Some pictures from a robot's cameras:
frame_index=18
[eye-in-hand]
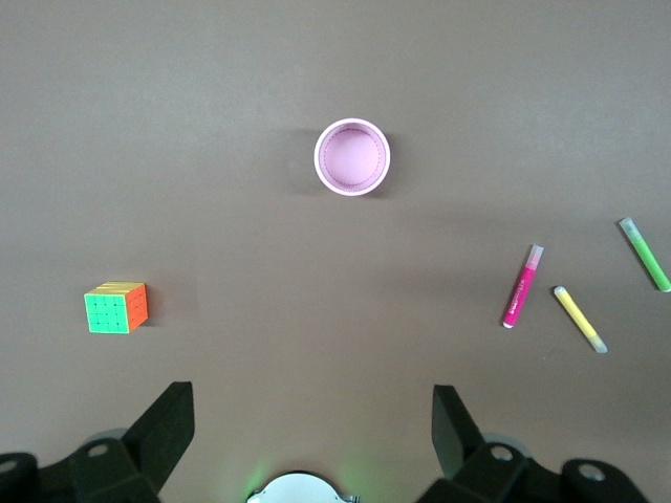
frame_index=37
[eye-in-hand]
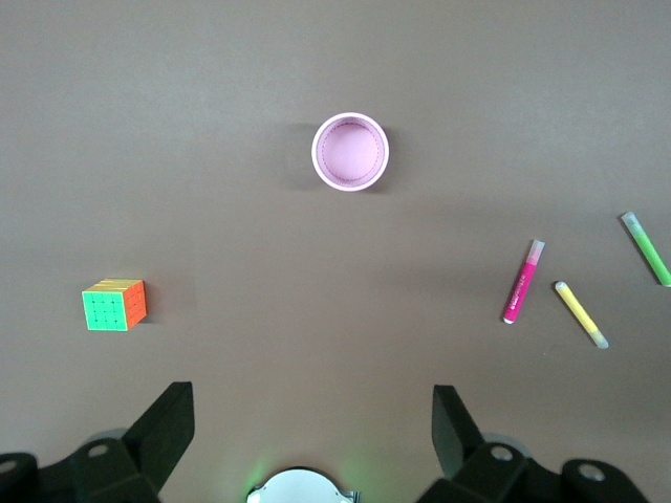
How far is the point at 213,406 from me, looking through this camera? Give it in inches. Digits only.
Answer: 26.8
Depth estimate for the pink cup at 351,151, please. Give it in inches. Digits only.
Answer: 22.2
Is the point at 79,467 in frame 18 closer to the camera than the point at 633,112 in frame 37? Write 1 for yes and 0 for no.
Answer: 1
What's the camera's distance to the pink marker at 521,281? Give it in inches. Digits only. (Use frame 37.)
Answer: 23.7
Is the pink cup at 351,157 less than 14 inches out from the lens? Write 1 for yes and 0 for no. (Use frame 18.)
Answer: 0
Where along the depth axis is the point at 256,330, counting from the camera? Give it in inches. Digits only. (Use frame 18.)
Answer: 25.4
